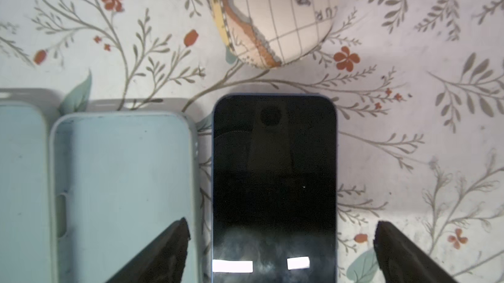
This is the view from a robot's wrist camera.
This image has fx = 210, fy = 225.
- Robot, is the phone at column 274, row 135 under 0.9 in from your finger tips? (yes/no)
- no
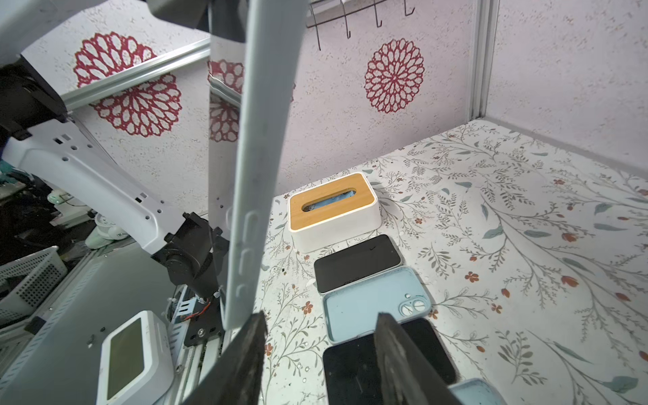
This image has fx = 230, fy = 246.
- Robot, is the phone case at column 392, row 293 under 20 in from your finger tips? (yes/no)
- yes
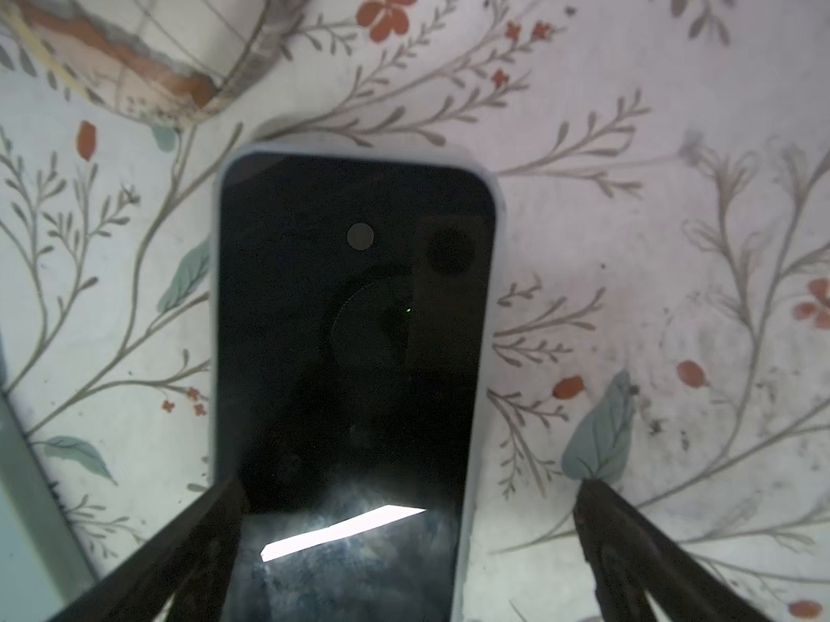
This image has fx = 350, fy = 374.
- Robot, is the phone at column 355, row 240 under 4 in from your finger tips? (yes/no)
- yes
